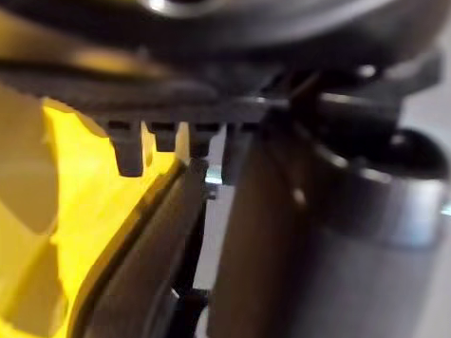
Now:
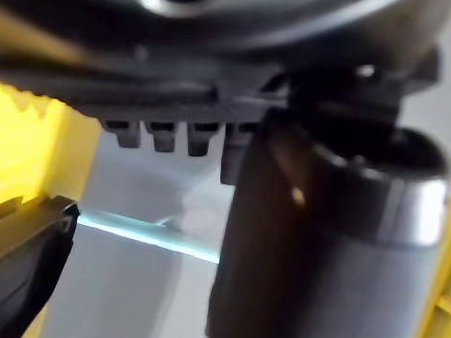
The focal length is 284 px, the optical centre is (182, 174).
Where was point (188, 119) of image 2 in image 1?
on the gripper
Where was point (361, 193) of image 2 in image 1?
on the gripper
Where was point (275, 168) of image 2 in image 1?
on the gripper
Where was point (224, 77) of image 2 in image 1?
on the gripper
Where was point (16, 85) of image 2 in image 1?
on the gripper
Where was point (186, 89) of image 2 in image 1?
on the gripper
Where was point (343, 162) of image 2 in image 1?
on the gripper
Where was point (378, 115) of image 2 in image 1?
on the gripper
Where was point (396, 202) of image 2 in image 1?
moved
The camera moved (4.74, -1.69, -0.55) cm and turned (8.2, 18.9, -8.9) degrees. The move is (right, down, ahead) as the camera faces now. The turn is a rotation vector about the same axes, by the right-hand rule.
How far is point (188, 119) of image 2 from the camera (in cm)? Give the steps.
Match in image 1: it moves with the camera, so can't triangulate
Depth by eye ≈ 7.7 cm
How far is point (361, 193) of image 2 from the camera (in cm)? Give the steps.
Match in image 1: it moves with the camera, so can't triangulate
Depth by eye ≈ 4.2 cm
